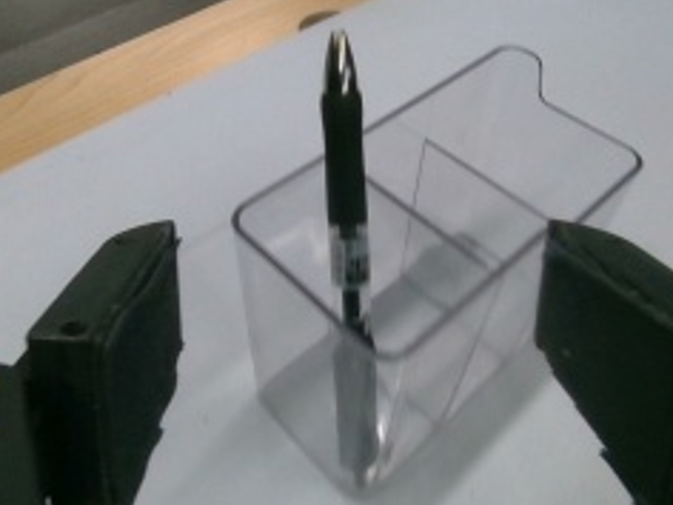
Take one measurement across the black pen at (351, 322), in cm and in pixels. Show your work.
Real size ≈ 14.5 cm
Edges: (337, 32), (360, 485)
Size in the image = √((360 − 337)² + (485 − 32)²) = 454 px
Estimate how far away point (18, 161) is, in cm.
36.2
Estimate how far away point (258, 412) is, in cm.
23.6
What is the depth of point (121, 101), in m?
0.40
